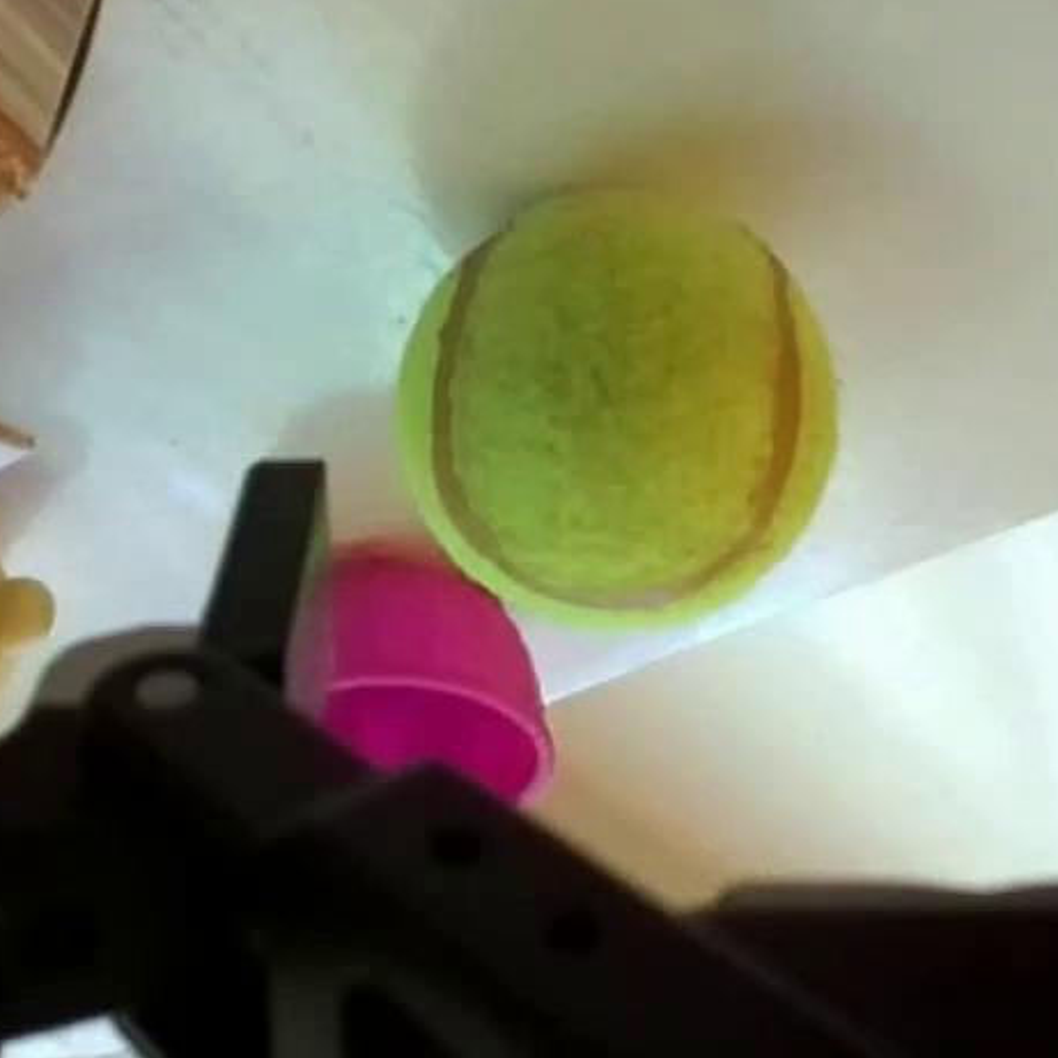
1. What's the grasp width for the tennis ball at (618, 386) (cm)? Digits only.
6.0
